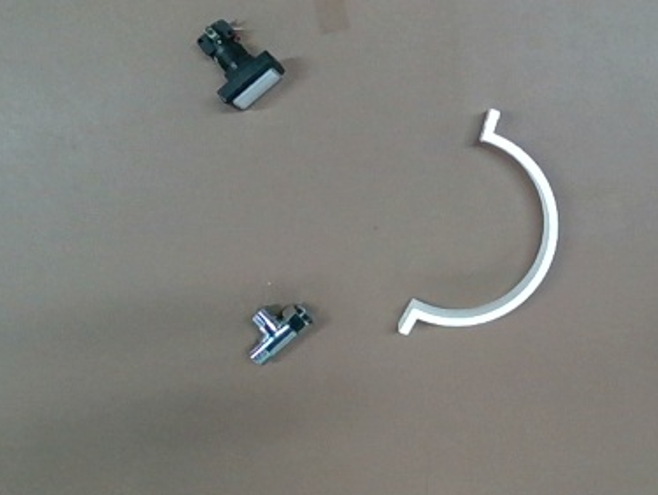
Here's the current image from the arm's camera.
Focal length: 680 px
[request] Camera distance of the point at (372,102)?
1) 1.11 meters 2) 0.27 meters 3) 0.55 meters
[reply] 3
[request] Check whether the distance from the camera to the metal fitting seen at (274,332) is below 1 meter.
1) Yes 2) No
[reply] 1
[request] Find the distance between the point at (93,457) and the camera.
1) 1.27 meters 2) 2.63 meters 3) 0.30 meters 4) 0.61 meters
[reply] 4
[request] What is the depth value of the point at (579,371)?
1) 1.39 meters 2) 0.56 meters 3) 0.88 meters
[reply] 2
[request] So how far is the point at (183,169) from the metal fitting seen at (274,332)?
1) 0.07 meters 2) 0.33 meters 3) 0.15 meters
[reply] 3
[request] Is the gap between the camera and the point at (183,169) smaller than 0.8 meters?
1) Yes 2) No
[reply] 1
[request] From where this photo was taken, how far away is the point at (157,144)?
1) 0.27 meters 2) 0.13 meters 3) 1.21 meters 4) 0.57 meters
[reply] 4
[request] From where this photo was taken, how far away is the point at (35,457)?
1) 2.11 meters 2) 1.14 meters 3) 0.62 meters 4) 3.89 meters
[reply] 3
